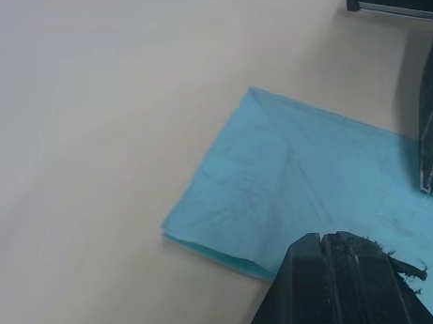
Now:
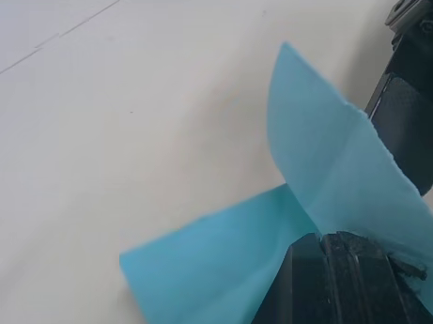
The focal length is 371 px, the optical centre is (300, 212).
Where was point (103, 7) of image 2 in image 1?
out of view
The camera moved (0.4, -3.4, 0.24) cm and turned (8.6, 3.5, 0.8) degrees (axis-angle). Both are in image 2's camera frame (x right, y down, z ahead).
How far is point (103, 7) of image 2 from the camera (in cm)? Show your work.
Same point in image 1: out of view, so can't triangulate
Depth ~ 20.0 cm
